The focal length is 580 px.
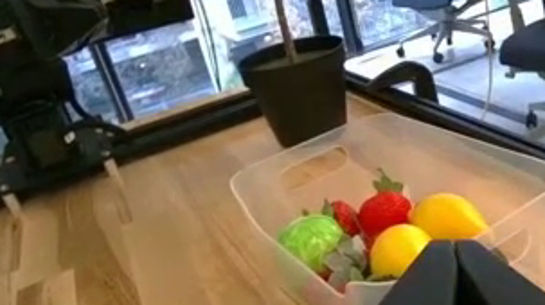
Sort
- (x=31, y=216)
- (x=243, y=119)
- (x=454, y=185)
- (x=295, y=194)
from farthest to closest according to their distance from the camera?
1. (x=243, y=119)
2. (x=31, y=216)
3. (x=295, y=194)
4. (x=454, y=185)

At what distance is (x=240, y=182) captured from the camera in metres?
0.459

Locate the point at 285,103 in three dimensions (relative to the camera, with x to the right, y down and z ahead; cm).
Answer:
(1.6, -5.2, 62.7)

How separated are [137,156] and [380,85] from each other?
307mm

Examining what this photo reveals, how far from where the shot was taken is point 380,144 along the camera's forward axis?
48.8 cm

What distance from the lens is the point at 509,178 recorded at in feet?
1.162

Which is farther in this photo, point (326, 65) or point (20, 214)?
point (20, 214)

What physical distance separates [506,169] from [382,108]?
34.2 centimetres

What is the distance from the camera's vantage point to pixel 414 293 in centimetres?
7.9

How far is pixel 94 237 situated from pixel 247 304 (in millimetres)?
221

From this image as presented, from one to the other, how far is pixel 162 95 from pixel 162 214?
2.949 metres

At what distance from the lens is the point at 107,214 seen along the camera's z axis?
2.045 feet

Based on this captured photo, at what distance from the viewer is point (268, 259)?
45.4 cm

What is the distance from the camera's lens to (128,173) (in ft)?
2.355

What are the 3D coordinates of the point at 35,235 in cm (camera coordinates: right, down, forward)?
(-22.2, 8.1, 61.9)

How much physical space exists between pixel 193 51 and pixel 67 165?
2.802 m

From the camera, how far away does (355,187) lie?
49.4cm

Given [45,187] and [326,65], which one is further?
[45,187]

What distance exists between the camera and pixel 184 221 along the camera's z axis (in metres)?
0.557

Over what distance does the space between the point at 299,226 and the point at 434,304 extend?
333mm

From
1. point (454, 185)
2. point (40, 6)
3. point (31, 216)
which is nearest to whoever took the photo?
point (454, 185)

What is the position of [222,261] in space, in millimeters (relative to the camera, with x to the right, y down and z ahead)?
(-37, 85, 474)

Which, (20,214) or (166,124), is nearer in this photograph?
(20,214)
